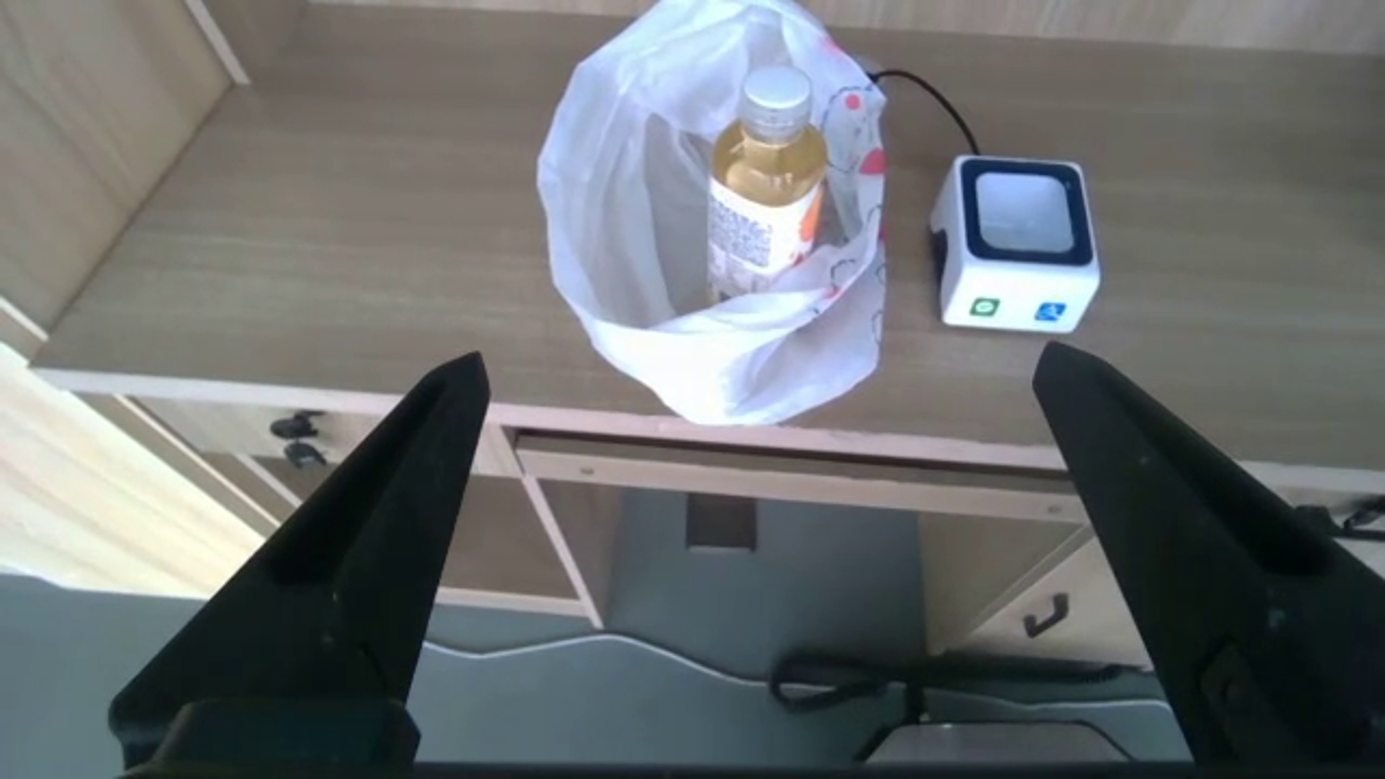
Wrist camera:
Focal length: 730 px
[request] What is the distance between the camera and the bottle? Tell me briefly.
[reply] From where the picture was taken, the bottle is about 39.4 centimetres away.
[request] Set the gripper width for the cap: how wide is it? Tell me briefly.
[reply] In reality, the cap is 3.6 centimetres wide.
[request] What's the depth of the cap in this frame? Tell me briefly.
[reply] In this image, the depth of the cap is roughly 37.6 centimetres.
